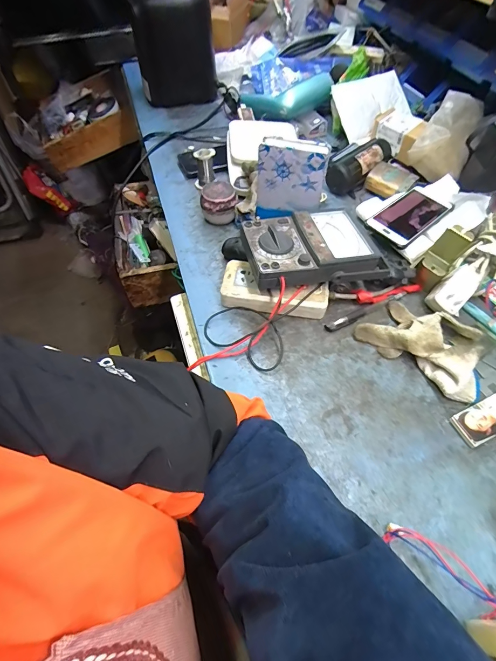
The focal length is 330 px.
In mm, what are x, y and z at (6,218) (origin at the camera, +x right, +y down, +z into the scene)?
(-1282, -596, 1769)

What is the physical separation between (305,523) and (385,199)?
0.568m

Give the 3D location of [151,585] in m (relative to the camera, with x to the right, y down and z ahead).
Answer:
(-0.059, 0.156, 0.204)

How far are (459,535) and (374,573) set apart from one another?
0.727 ft

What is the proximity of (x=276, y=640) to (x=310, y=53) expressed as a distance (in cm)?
104.3

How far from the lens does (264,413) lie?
1.033 ft

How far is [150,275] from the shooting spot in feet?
2.148

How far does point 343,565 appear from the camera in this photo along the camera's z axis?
181 millimetres

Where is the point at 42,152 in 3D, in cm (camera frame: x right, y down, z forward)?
(-96.2, -83.6, 156.5)

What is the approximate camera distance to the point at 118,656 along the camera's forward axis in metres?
0.174

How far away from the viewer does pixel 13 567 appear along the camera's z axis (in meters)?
0.137

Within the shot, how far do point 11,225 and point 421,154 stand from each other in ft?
6.604

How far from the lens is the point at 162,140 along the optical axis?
0.764m

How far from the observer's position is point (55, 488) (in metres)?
0.156

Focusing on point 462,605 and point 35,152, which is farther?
point 35,152

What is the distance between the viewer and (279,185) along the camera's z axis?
19.92 inches

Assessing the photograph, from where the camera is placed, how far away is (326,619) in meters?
0.159

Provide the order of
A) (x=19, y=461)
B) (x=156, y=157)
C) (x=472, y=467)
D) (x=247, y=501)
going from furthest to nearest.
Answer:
(x=156, y=157) > (x=472, y=467) > (x=247, y=501) > (x=19, y=461)

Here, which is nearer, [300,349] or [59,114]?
[300,349]

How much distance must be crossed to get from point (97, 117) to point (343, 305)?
1104mm

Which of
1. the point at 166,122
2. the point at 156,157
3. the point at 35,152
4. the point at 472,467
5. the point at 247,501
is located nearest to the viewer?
the point at 247,501

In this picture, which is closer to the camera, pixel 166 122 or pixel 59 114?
pixel 166 122

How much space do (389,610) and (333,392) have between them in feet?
0.858
